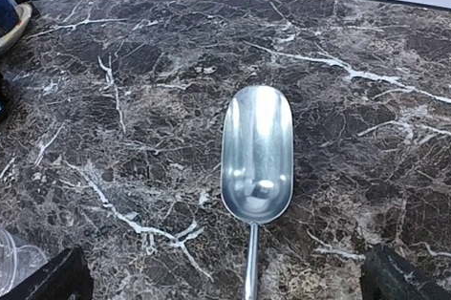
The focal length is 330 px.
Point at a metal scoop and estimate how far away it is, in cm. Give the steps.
Position in the image: (258, 132)
Opposite edges: (222, 194), (291, 194)
Size in pixels = 291 - 222 = 69 px
Actual size ~ 5.5 cm
Distance = focal length * actual size / size in pixels = 330 * 5.5 / 69 = 26.3 cm
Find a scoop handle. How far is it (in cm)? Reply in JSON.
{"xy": [249, 297], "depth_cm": 22.0}
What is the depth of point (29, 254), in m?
0.291
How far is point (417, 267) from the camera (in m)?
0.209
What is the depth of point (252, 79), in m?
0.374
